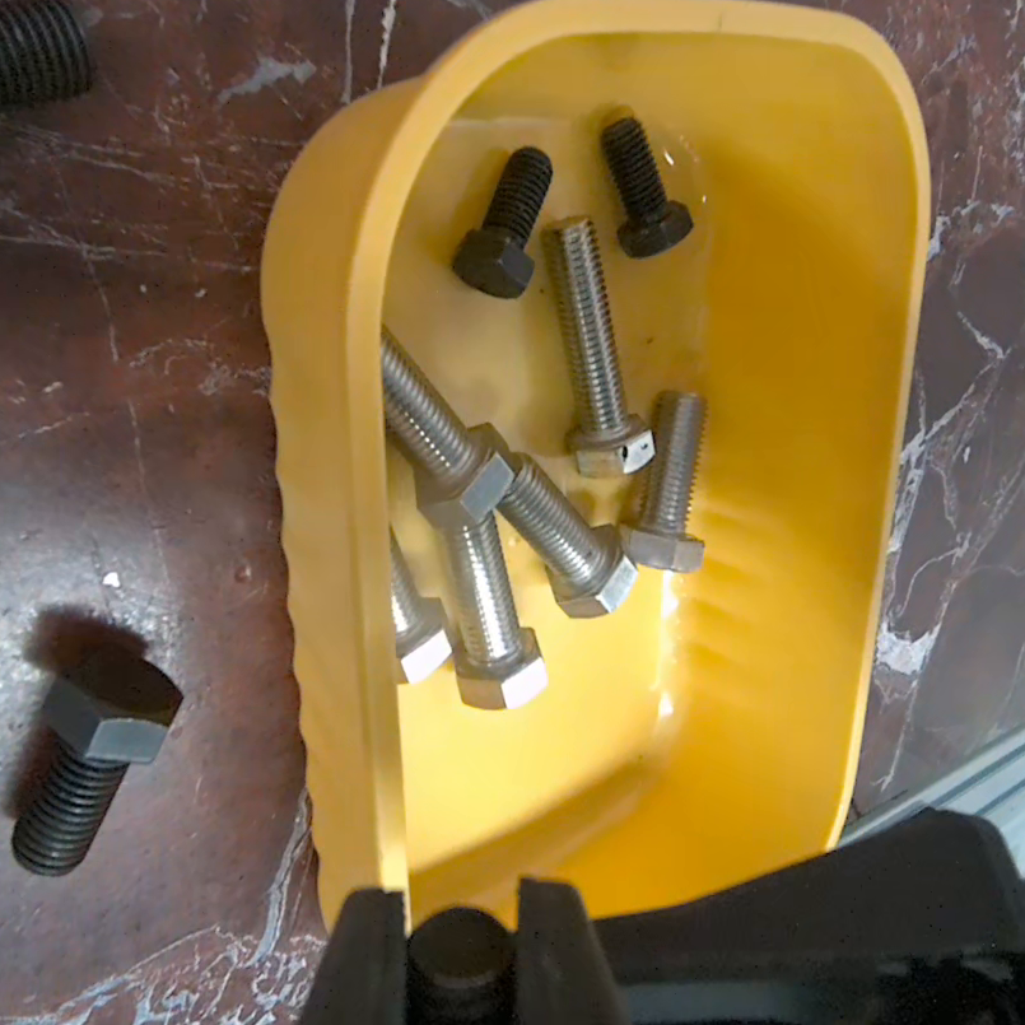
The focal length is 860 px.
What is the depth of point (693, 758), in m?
0.294
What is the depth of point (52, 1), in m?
0.140
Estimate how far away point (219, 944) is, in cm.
22.0
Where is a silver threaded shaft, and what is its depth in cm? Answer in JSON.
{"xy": [675, 409], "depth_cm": 25.8}
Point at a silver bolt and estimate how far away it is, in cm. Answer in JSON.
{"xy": [607, 441], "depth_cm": 23.5}
